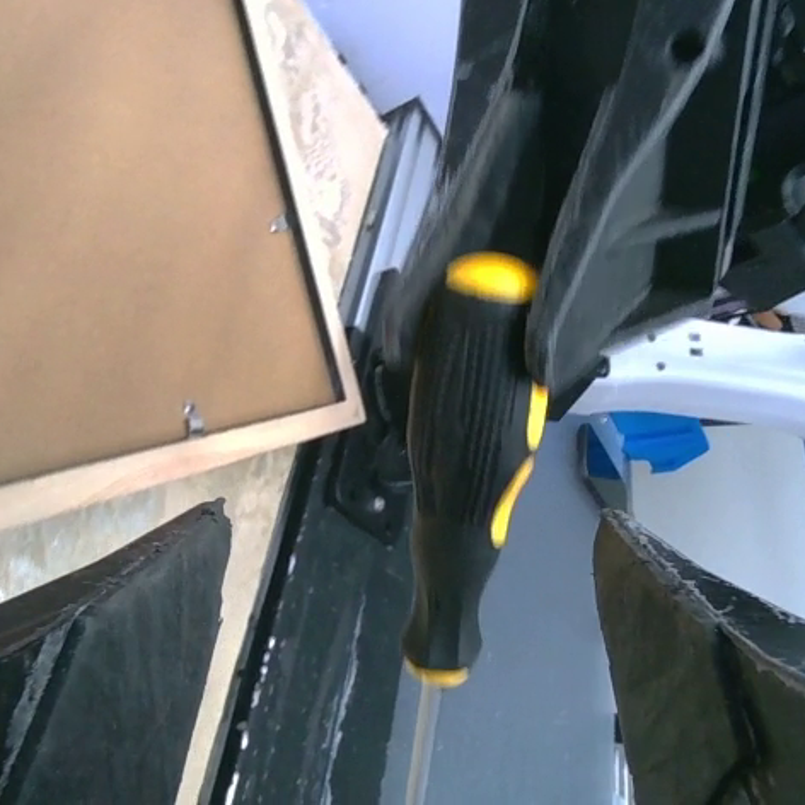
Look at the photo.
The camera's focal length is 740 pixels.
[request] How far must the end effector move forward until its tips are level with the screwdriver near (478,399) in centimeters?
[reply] 1.8
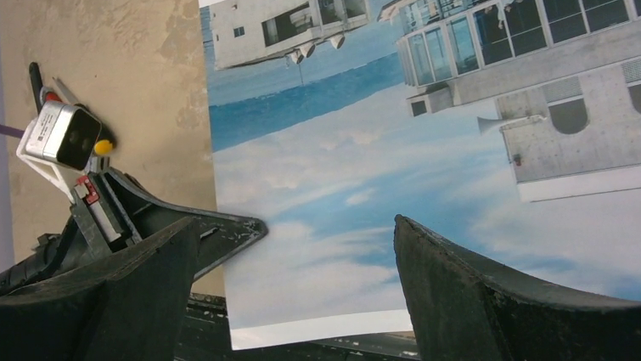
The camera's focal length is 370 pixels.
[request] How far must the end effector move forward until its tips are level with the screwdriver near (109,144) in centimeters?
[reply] 24.6
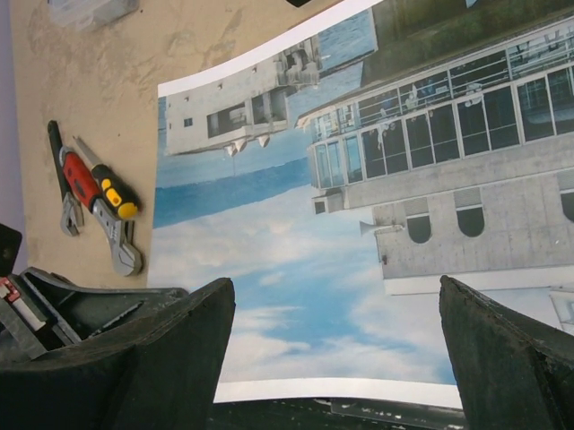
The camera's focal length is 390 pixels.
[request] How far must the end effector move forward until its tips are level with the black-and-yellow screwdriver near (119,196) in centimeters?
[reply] 24.6
